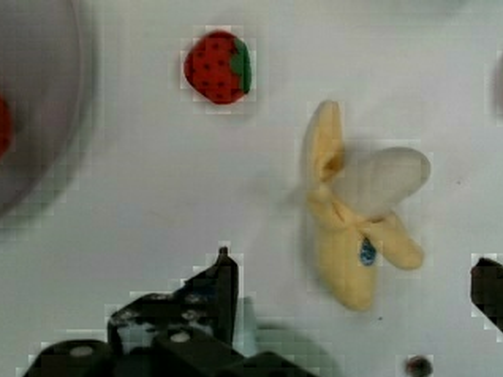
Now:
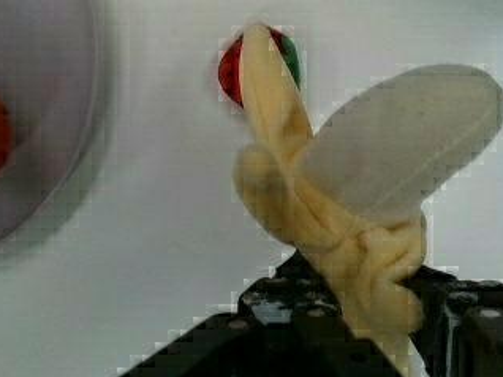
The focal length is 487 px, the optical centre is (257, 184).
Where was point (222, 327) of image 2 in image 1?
on the gripper
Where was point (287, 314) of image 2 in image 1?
on the gripper
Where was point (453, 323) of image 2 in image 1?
on the gripper
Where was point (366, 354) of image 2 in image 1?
on the gripper
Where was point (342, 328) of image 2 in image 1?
on the gripper
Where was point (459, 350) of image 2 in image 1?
on the gripper
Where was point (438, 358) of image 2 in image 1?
on the gripper
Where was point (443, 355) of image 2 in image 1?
on the gripper
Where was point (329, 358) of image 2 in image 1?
on the gripper
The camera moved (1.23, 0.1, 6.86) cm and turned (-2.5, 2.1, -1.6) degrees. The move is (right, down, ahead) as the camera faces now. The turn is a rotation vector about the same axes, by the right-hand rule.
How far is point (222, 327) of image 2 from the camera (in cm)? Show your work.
In image 1: it moves with the camera, so can't triangulate
Depth by eye ~ 10.5 cm
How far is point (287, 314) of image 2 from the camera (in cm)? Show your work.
In image 1: it moves with the camera, so can't triangulate
Depth by eye ~ 11.5 cm
